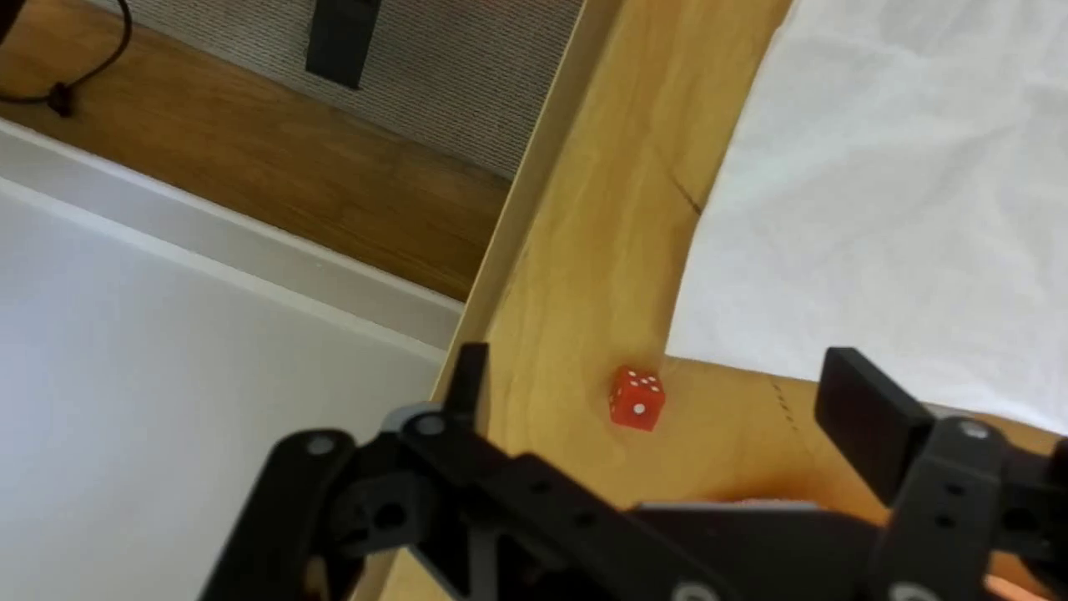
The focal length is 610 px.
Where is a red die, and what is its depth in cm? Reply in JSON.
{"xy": [637, 400], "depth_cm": 21.0}
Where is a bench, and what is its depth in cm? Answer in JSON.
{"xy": [596, 259], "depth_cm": 20.6}
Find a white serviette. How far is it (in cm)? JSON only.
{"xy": [876, 218], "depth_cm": 19.7}
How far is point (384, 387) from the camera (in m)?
0.840
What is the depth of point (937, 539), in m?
0.079
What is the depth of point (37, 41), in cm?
92.0
